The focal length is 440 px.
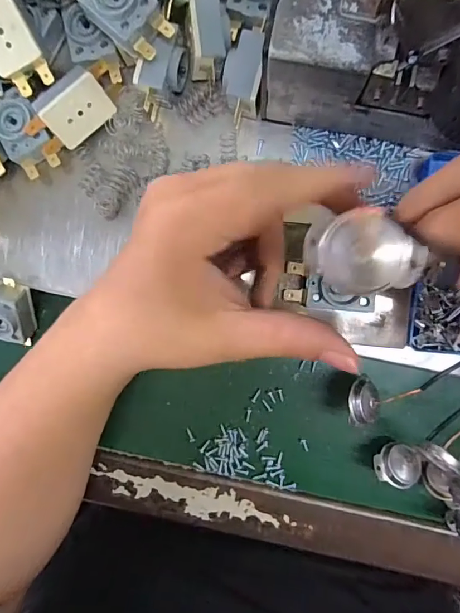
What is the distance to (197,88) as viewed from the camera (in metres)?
0.257

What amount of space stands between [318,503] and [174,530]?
0.100 m

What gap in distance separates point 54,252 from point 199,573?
228 millimetres

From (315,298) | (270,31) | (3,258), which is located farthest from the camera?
(3,258)

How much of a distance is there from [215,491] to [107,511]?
74 millimetres

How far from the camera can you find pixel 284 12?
0.182 meters

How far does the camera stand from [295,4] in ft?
0.596

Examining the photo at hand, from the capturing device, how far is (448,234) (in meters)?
0.129

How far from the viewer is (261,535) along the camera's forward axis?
0.294 m

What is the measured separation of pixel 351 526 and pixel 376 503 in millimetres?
23

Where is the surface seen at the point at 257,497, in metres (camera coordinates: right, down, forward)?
(0.019, 0.130, 0.296)

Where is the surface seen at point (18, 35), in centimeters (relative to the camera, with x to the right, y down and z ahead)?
(-11.1, -14.3, 23.2)

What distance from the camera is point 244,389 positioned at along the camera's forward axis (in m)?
0.293

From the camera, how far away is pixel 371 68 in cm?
18.3

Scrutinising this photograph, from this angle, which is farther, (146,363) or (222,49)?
(222,49)

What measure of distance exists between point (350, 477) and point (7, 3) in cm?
34.2

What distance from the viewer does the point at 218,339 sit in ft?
0.614

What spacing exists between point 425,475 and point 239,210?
213 mm

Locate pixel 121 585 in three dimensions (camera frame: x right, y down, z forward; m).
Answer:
(-0.069, 0.178, 0.279)

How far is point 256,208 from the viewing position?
0.167 metres

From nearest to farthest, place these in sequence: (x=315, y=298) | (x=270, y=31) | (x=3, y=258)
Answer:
(x=270, y=31) → (x=315, y=298) → (x=3, y=258)

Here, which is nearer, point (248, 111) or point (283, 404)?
point (248, 111)

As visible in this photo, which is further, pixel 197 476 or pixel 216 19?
pixel 197 476
